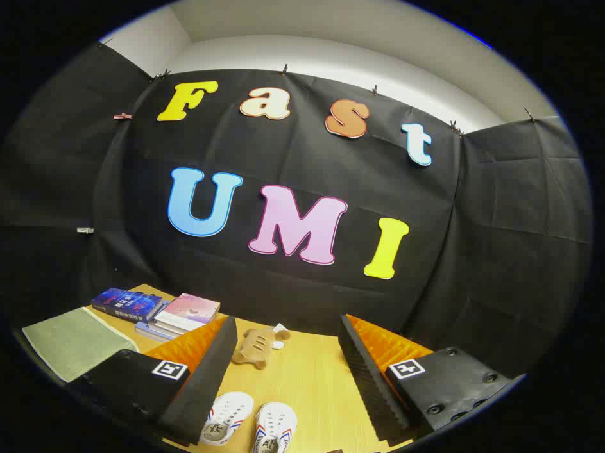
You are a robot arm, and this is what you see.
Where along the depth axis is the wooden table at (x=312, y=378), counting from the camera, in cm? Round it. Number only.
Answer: 46
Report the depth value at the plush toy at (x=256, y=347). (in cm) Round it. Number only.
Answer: 53
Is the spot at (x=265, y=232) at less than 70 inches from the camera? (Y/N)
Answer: Y
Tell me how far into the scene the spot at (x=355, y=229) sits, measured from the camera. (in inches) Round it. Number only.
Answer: 36
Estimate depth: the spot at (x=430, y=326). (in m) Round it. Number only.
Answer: 0.83
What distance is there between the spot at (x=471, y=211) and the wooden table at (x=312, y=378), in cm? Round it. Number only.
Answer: 113
